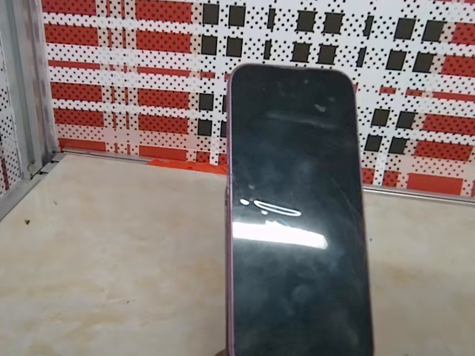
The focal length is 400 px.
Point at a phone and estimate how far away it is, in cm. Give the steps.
Pixel: (299, 320)
Endpoints: (227, 222), (363, 220)
Size in the image = sqrt((363 - 227)^2 + (222 - 220)^2) = 136 px
True size ≈ 7.1 cm
Distance from the camera = focal length * true size / size in the image = 400 * 7.1 / 136 = 20.9 cm
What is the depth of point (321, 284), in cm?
19.7
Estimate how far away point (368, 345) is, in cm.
19.4
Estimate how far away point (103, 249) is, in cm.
36.0
